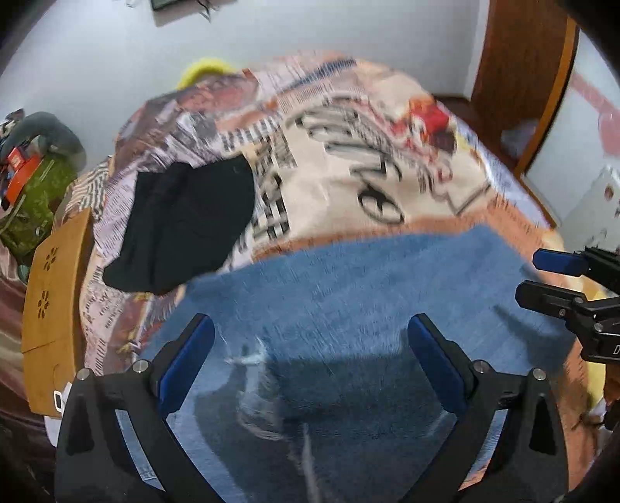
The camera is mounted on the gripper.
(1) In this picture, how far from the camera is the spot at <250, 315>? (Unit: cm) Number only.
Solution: 17
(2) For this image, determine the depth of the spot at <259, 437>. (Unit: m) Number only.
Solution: 0.11
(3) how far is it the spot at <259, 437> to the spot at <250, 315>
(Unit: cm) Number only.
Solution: 9
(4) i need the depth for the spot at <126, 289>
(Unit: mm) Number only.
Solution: 275
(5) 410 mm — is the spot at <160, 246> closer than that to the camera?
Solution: Yes
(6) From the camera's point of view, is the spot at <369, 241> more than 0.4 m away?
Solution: No
